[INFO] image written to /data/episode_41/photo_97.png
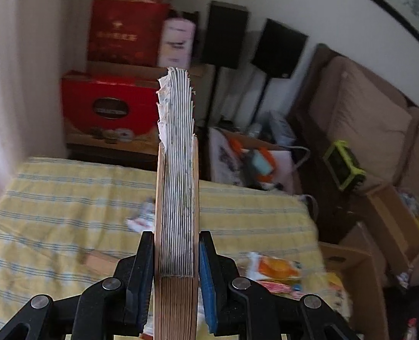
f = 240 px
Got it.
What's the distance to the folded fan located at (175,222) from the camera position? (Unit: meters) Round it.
~0.11 m

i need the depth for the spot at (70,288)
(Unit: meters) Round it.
~0.24 m

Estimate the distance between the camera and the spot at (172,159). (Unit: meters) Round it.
~0.12 m

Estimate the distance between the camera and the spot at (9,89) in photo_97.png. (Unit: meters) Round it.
~0.31 m

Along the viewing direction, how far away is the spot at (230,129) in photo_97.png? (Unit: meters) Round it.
~1.07 m

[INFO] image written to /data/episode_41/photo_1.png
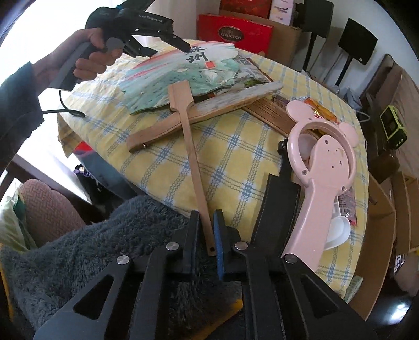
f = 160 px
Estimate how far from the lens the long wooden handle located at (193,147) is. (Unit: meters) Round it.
~0.14 m

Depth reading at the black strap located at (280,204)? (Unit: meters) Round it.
~0.13 m

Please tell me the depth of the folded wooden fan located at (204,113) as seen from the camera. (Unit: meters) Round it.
~0.16 m

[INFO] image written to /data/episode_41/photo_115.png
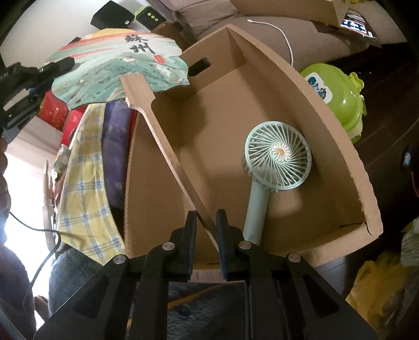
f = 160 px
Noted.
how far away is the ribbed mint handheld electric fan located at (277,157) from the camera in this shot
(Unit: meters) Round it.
~0.17 m

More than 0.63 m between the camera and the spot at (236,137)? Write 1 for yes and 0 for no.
0

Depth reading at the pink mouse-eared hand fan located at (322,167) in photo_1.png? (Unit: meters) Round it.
~0.12 m

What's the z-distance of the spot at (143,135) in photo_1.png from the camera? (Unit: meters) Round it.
~0.16 m

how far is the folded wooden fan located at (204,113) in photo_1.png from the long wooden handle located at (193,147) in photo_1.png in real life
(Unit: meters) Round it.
~0.04 m

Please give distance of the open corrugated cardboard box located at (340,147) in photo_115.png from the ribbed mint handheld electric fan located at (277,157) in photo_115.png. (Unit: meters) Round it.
~0.09 m

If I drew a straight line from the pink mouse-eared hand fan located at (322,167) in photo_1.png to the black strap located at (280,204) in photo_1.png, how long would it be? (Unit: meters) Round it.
~0.05 m

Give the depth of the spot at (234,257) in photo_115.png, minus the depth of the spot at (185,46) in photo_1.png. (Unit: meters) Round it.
-0.12 m

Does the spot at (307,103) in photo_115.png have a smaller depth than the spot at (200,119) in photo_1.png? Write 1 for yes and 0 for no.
1

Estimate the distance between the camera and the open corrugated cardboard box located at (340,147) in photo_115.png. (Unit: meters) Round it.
~0.07 m

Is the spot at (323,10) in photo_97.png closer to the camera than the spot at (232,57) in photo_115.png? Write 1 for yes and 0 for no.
0

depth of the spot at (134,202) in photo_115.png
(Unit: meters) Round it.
~0.20 m

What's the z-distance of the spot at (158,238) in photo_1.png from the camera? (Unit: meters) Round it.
~0.11 m

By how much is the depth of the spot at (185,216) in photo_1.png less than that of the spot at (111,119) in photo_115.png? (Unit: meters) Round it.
0.16 m

